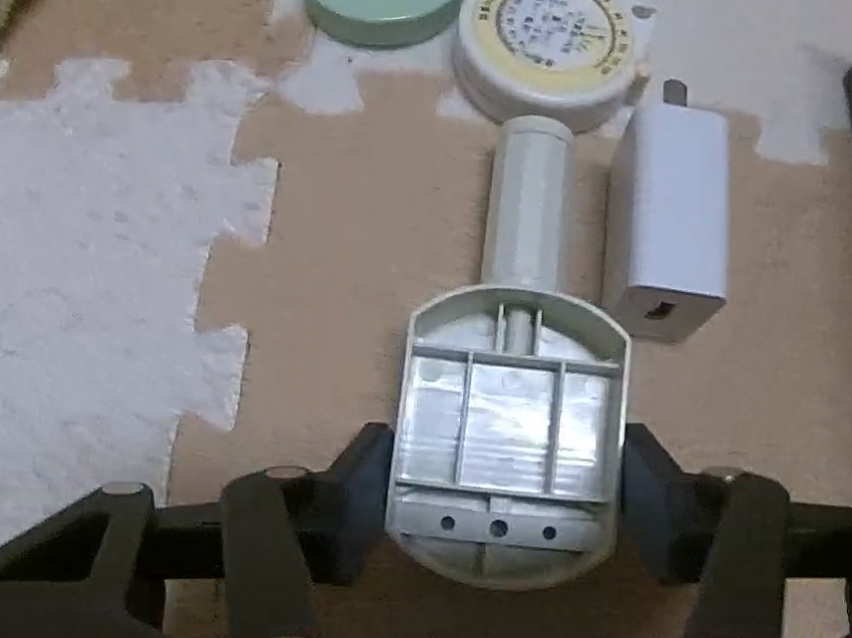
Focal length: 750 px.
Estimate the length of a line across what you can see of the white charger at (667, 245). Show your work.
True size ≈ 5.8 cm
Opposite edges: (661, 343), (676, 103)
Size in the image = sqrt((676 - 661)^2 + (343 - 103)^2) = 240 px
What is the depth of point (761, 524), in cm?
8.7
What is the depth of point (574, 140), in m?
0.18
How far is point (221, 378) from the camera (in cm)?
16.9
